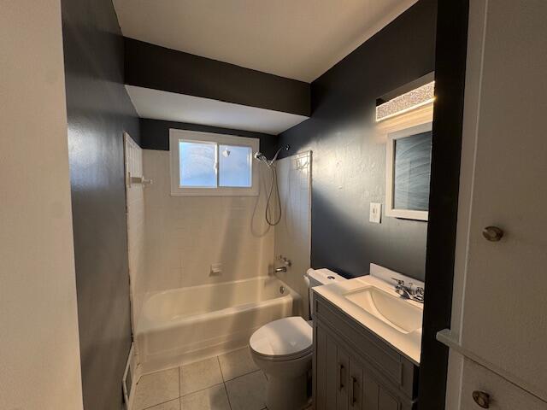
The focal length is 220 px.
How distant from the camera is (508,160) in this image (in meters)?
0.44

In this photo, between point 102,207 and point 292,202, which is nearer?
point 102,207

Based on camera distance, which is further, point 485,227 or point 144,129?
point 144,129

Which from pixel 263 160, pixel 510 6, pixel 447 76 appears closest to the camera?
pixel 510 6

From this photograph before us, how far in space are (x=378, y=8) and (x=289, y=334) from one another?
2.18 meters

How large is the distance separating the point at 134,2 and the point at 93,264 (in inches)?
57.0

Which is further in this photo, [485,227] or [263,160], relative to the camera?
[263,160]

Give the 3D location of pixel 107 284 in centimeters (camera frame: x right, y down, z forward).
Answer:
(-84, 40, 112)

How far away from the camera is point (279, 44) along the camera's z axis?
1.61 metres

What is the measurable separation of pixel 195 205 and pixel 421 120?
231 centimetres

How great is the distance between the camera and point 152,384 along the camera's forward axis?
177 cm

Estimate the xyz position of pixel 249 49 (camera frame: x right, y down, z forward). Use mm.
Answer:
(-182, -1166, 1659)

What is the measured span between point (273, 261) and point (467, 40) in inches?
109

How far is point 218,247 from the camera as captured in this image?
2768mm

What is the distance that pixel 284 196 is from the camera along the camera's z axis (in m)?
2.73

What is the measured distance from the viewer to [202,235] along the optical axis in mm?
2699

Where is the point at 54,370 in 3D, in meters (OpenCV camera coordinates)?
(-0.50, 0.38, 0.51)

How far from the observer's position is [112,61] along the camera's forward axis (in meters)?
1.25

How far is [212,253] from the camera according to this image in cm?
274

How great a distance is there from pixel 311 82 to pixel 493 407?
2311 millimetres

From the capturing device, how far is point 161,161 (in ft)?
8.12

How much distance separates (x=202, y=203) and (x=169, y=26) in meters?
1.70

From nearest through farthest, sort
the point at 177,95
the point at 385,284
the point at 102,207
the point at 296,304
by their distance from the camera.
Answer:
the point at 102,207 < the point at 385,284 < the point at 177,95 < the point at 296,304
